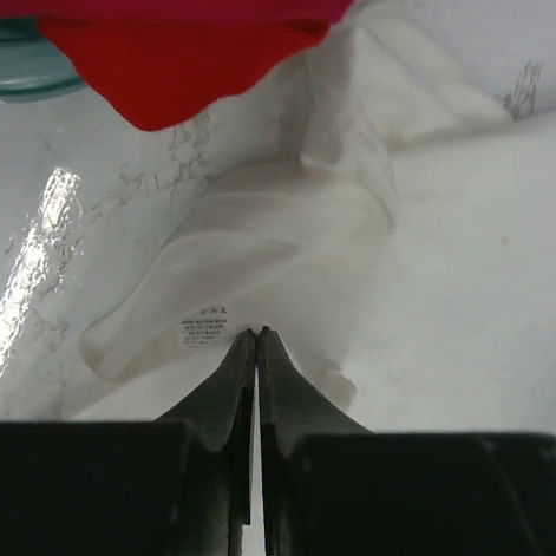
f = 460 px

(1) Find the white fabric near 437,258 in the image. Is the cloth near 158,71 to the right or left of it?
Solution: left
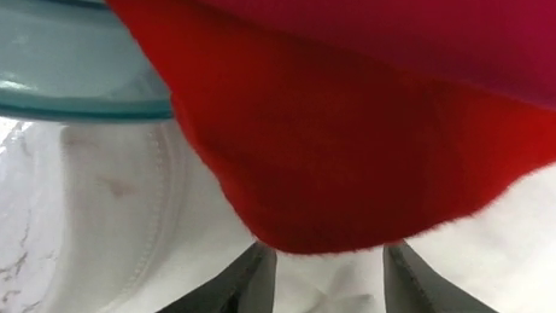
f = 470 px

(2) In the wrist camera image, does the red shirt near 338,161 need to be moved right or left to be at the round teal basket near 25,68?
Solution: left
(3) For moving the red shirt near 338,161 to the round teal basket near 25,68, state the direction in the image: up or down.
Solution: up
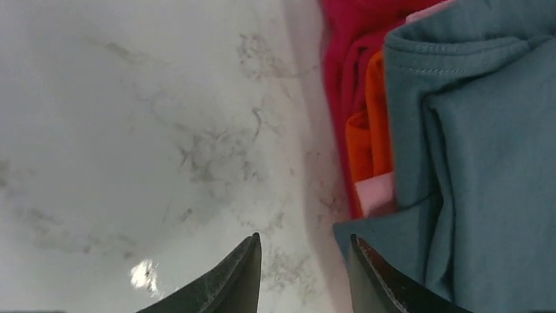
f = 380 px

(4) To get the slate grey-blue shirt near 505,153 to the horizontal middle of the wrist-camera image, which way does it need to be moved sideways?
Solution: left
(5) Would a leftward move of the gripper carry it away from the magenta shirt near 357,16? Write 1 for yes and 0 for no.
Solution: 1
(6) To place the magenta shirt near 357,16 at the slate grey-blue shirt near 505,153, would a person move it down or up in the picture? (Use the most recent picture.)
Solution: down
